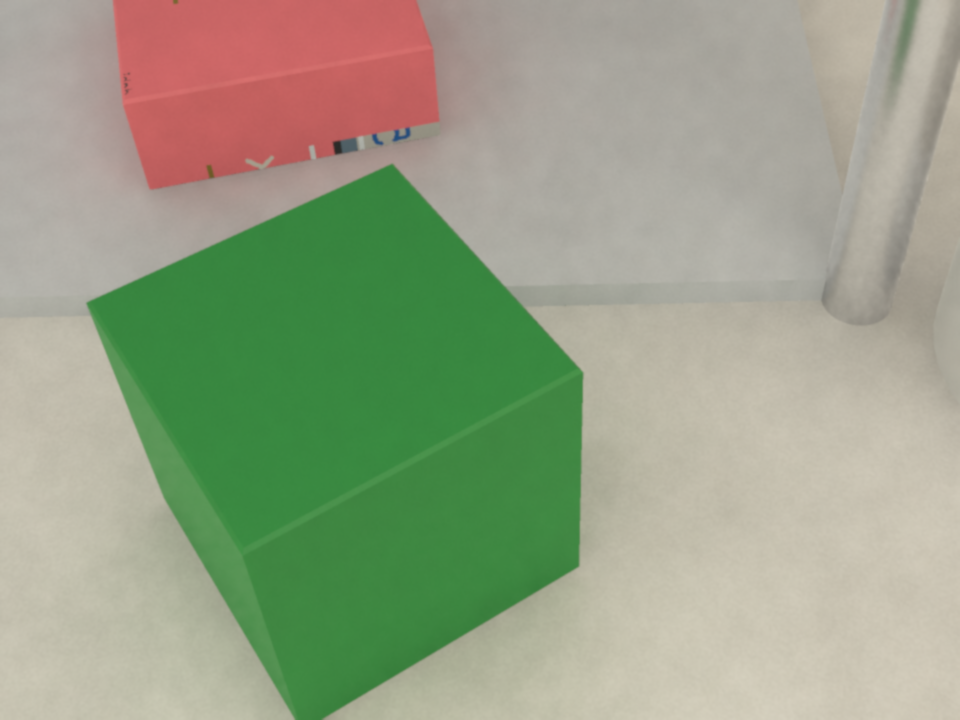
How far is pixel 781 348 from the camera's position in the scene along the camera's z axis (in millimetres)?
305

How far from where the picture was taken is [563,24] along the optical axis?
37.4 centimetres

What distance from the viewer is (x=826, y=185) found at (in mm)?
328

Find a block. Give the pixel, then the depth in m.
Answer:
(353, 434), 0.216 m

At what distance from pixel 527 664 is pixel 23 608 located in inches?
4.00

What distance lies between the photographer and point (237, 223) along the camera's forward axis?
1.079 ft

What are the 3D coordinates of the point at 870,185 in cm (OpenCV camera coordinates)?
(8.0, -3.6, 27.8)

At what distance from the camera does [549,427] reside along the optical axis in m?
0.229

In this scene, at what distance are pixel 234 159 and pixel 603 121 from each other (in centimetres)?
9.4

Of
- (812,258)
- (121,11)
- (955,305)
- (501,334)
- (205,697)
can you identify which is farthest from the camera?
(121,11)

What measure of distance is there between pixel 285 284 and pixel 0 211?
13.1 centimetres

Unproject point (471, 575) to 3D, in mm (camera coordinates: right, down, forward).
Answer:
(-2, 39, 248)

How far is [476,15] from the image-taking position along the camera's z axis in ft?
1.242

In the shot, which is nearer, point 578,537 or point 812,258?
point 578,537

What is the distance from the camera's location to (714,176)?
33.2cm

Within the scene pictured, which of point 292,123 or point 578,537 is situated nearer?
point 578,537

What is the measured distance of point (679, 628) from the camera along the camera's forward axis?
261 mm

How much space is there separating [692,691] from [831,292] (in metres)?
0.102
